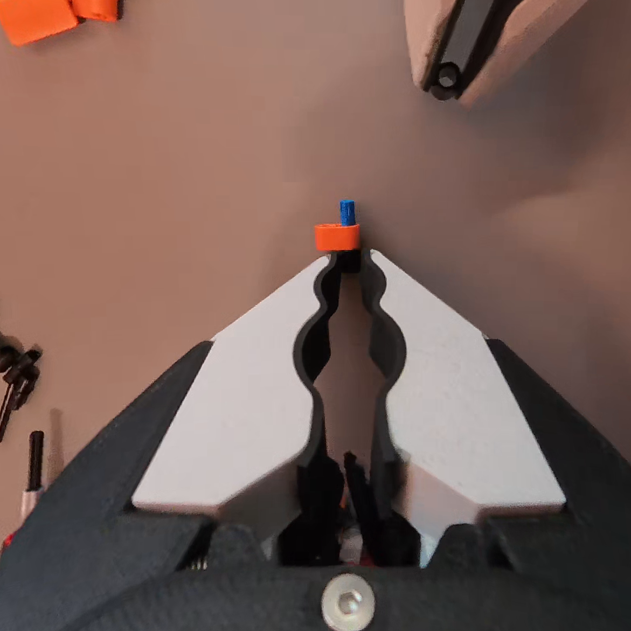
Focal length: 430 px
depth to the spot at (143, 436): 7.7 centimetres
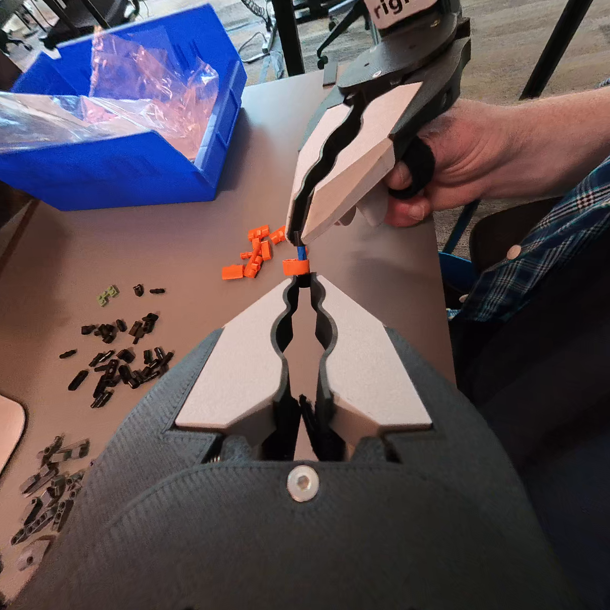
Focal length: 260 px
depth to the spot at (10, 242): 39.5 centimetres
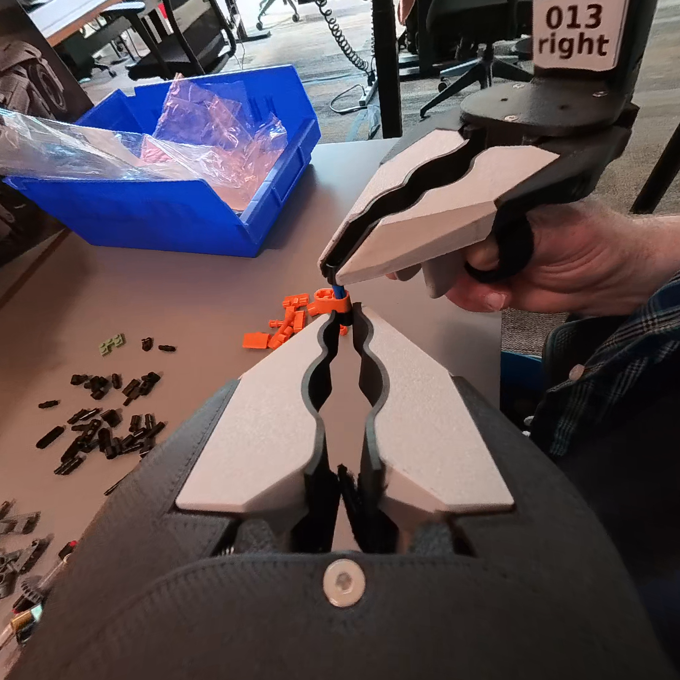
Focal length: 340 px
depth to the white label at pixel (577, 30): 15.1 centimetres
